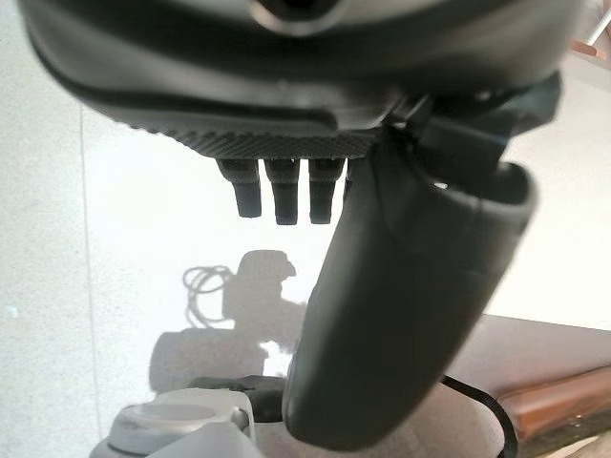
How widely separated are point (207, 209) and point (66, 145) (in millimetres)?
267

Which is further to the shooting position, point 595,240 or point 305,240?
point 595,240

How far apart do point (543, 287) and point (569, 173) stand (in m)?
0.415

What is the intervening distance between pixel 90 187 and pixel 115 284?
0.585 feet

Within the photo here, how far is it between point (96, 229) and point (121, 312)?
0.482 ft

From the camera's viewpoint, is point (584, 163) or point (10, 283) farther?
point (584, 163)

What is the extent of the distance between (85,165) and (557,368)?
1.136 metres

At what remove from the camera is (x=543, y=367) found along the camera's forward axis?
29.98 inches

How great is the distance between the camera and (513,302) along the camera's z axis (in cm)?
80.3

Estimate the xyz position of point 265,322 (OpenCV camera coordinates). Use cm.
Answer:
(-8.7, 17.6, 56.1)

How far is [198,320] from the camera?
1.735 ft

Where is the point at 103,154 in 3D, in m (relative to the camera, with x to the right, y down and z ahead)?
(-0.380, -0.130, 0.559)

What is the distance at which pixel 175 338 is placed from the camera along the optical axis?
1.682ft

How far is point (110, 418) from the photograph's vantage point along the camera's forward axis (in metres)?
0.463

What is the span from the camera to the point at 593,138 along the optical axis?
1.058 m

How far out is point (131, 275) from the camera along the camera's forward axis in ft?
1.701

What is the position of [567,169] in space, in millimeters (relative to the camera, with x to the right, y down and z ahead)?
(813, -182, 987)

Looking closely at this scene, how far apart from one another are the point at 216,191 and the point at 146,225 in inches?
5.31

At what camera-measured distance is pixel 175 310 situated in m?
0.523

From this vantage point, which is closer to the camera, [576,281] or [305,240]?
[305,240]

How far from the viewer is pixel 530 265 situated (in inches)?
33.40
